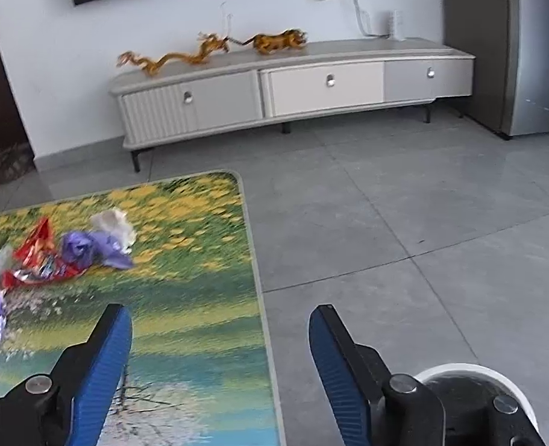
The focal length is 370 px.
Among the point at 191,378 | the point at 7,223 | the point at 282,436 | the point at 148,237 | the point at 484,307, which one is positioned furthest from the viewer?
the point at 484,307

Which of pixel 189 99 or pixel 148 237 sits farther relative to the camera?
pixel 189 99

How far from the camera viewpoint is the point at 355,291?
3.140 feet

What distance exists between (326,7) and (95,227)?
173.1 cm

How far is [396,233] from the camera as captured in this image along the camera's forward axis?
1139 mm

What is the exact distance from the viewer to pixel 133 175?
1.609 meters

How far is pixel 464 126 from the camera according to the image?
177.8cm

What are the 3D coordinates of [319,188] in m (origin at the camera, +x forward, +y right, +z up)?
(1.386, 0.171, 0.129)

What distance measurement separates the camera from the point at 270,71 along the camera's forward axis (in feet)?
4.907

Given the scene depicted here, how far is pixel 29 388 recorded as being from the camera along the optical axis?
0.065m

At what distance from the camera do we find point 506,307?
849mm

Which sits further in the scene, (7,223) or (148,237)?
(7,223)

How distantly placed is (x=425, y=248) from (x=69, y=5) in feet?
5.930

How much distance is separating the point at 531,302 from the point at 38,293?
44.39 inches

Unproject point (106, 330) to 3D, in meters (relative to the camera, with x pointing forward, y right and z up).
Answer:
(0.094, -0.047, -0.031)

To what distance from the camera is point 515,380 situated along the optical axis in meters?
0.674

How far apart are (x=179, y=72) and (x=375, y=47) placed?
928 mm
